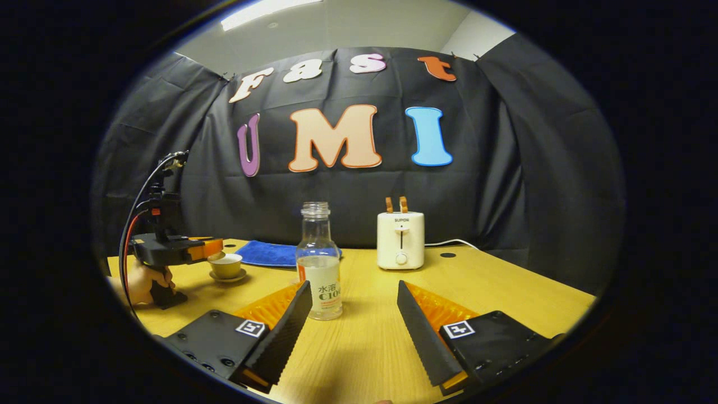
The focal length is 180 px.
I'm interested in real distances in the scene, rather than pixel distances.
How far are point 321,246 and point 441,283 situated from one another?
0.261 m

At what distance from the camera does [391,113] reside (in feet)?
1.834

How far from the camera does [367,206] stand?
599 mm

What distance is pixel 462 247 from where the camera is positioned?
52.3 cm

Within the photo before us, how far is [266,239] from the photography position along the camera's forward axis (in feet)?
2.276

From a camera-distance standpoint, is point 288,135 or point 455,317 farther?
point 288,135

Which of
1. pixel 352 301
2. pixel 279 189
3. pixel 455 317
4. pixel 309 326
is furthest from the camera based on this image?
pixel 279 189

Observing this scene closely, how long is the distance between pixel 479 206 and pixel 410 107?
476mm

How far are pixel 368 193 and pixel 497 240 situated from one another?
0.522m

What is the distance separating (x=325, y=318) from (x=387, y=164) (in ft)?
1.721

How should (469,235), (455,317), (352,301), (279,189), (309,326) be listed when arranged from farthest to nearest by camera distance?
(279,189) > (469,235) > (352,301) > (309,326) > (455,317)

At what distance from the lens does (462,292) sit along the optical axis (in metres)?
0.241

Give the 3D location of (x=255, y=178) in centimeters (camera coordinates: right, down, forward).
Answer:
(-44.3, -13.3, 65.6)

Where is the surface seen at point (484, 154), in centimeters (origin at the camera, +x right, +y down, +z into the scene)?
(45.0, -21.4, 50.4)

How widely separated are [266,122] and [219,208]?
484 millimetres

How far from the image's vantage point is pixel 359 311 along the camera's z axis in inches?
8.77

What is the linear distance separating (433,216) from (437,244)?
0.114 m

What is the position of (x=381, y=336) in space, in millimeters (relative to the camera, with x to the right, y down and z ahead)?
(25, 174, 156)

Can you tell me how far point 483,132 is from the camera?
49.7 cm

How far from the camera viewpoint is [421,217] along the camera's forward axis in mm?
373

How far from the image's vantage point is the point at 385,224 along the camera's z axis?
1.302 ft

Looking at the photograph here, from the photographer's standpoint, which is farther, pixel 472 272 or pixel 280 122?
pixel 280 122

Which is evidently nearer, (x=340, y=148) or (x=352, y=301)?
(x=352, y=301)
